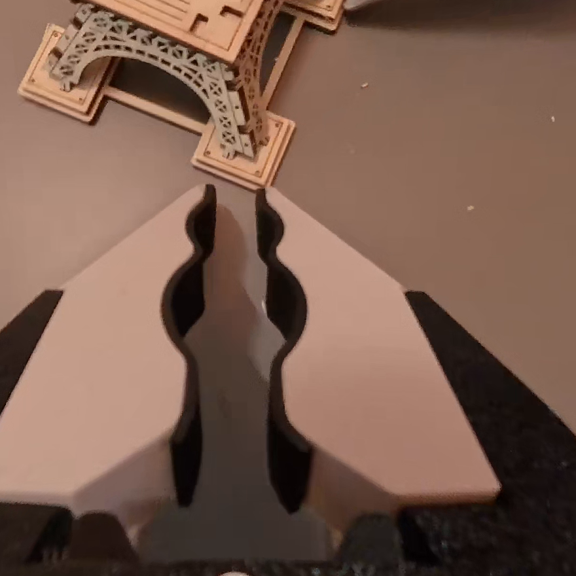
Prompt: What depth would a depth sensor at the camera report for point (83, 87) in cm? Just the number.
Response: 15.2

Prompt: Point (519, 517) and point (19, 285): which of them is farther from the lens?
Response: point (19, 285)

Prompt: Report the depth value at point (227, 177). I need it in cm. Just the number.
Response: 16.1

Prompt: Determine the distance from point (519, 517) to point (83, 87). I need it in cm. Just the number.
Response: 15.2

